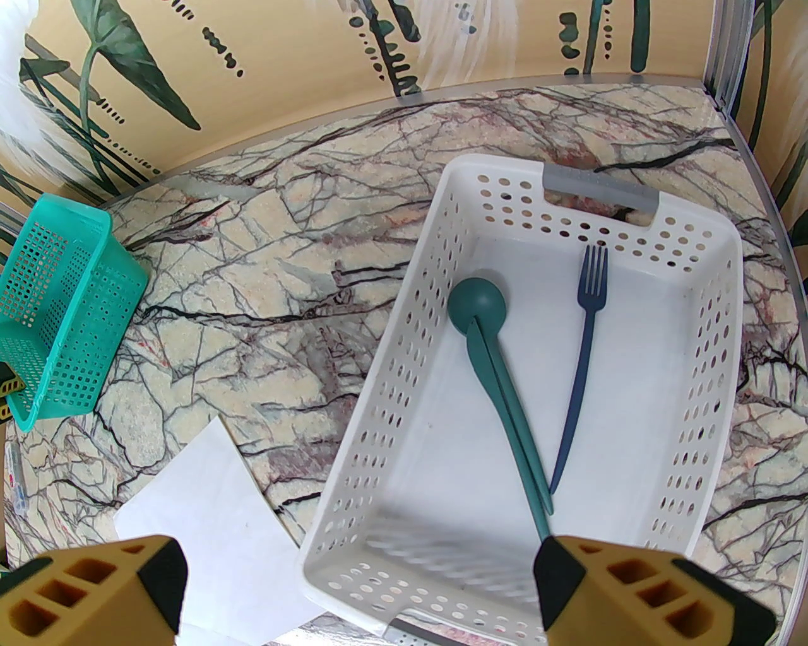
Determine the displacement, expressed in the gripper frame, that brings the fingertips to the fork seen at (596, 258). In mm, please. No need to be exact.
Right by 168 millimeters, up by 3 millimeters, forward by 209 millimeters.
By how much, and which way, is the white basket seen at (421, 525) off to the side of the gripper in mm? No need to be exact.
Right by 38 millimeters.
How far off are the gripper fingertips from the spoon in mm? No need to be exact.
About 225 millimeters.
Looking down the gripper's axis, how far ahead of the tips is the white basket in mm? No need to be exact.
About 121 millimeters.
